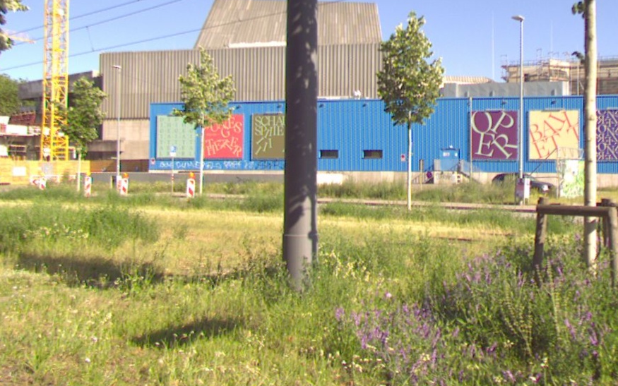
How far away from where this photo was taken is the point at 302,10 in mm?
7182

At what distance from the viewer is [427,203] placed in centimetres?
2231

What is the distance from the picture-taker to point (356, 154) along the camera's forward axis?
66539 millimetres

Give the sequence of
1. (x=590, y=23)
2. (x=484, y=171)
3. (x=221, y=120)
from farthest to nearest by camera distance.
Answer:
(x=484, y=171) → (x=221, y=120) → (x=590, y=23)

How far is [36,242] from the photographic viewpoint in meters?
12.6

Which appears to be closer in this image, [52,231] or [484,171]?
[52,231]

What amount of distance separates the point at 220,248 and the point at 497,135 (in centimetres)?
5258

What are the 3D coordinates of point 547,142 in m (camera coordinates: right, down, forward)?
(21.04, -4.31, 59.94)

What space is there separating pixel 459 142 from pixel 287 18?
188ft

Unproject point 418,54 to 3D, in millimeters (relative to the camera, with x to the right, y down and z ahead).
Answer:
(3292, -4001, 20581)

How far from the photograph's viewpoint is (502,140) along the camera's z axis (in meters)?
61.4

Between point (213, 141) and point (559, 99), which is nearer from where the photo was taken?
point (559, 99)

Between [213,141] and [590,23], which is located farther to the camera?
[213,141]

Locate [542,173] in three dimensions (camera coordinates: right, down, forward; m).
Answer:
(20.67, -1.63, 60.25)

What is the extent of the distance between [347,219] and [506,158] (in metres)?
45.9

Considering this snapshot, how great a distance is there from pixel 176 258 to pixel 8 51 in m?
4.57

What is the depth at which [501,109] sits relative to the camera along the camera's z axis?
61465 mm

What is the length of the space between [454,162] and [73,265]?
181ft

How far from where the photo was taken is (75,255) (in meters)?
11.4

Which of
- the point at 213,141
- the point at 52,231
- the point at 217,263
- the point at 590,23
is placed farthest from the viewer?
the point at 213,141

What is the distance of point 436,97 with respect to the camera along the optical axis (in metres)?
21.1

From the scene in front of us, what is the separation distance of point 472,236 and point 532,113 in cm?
4945

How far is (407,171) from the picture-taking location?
6472 centimetres
